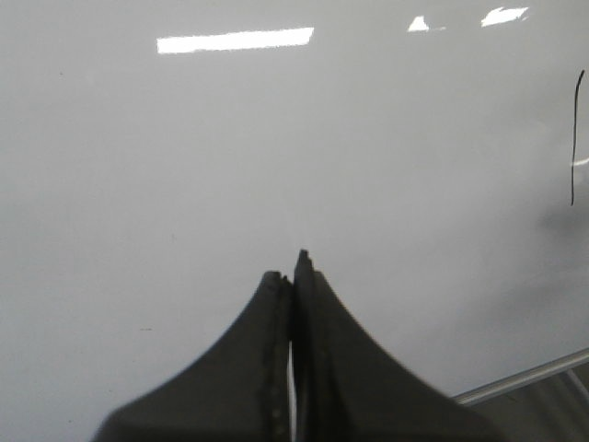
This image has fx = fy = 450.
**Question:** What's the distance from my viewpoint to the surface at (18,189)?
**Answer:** Around 28.7cm.

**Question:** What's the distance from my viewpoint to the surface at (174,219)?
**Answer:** Around 32.4cm.

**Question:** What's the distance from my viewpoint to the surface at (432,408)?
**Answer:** Around 6.2cm.

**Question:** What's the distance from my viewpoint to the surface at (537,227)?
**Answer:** Around 43.8cm.

